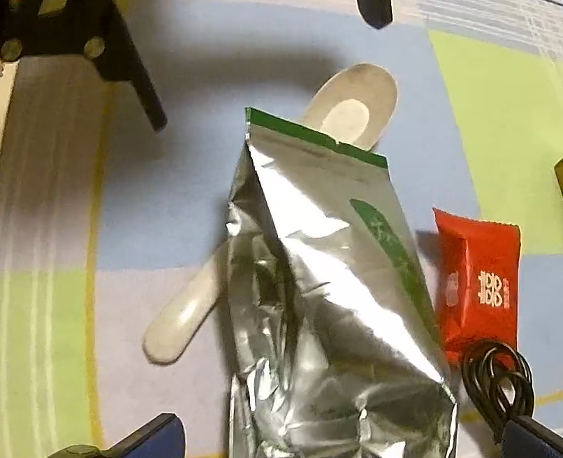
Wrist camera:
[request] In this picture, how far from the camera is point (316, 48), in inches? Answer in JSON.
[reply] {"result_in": 9.4}
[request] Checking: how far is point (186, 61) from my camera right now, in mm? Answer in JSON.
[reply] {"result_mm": 217}
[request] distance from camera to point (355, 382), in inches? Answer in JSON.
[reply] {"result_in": 4.3}
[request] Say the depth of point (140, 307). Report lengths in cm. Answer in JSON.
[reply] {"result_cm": 16.7}
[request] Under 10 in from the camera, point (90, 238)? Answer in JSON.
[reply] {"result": true}
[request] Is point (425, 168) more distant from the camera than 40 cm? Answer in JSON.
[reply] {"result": false}
